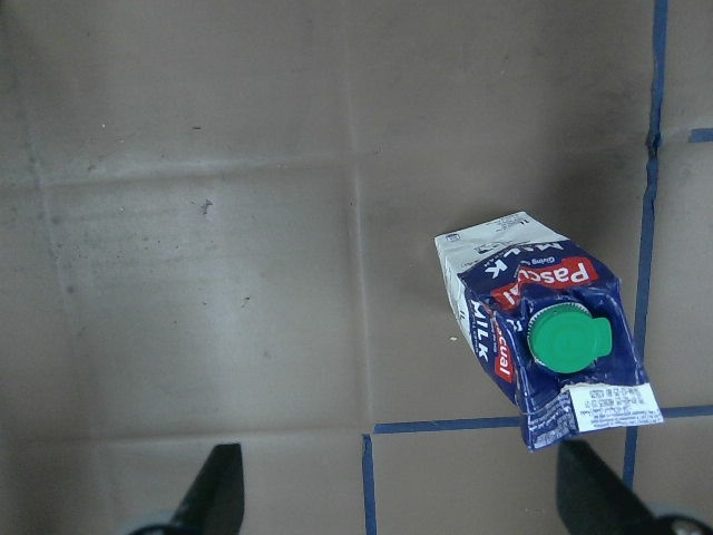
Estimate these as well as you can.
(1) Which sits further from the lens, the surface at (118,503) or the milk seen at (547,334)? Format: JSON
Solution: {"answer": "surface at (118,503)"}
(2) I want to know how far the surface at (537,120) is from the camera. Use mm. Format: JSON
Solution: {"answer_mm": 393}
(3) Report the point-to-point distance between the milk seen at (547,334) and the surface at (631,90). Use mm. Format: JSON
Solution: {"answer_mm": 250}
(4) Calculate the distance from the surface at (699,196) to the surface at (118,503). Use mm. Format: JSON
Solution: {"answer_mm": 574}
(5) Straight-line distance, the surface at (523,343) to the surface at (178,30)? Use mm. Format: JSON
Solution: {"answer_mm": 328}
